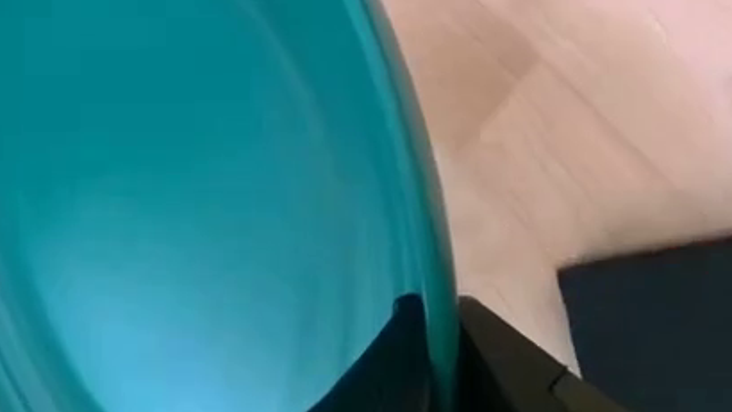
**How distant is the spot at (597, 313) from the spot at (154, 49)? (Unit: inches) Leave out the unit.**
5.9

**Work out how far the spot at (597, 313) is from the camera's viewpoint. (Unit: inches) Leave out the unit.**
7.0

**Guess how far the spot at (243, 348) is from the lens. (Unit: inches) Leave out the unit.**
6.2

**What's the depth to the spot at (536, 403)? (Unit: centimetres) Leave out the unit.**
6.5

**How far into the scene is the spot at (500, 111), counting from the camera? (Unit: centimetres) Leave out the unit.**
20.3

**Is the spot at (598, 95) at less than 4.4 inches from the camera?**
No.

